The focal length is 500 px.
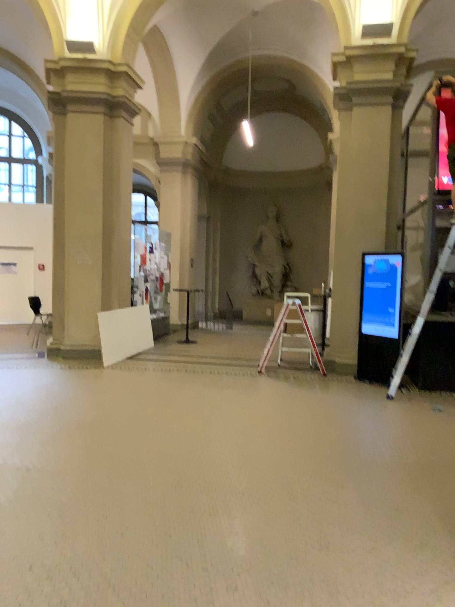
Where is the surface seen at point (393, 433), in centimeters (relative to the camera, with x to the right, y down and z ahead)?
(154, 123, 469)

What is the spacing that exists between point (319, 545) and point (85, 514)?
4.54 ft

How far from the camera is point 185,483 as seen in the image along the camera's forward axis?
11.5 ft

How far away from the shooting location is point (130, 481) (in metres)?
3.50

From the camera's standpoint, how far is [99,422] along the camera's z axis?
15.5 feet

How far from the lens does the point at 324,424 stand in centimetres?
494

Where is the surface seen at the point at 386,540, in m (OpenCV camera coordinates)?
(0.89, 1.34, 2.83)

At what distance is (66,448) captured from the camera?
407 cm

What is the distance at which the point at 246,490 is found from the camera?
11.2 ft

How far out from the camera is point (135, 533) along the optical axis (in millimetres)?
2820

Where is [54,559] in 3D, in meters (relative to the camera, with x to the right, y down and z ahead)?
(-0.88, 1.31, 2.56)

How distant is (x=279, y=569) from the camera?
2.54 meters

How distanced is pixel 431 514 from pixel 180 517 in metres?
1.57

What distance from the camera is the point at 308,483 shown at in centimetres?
356
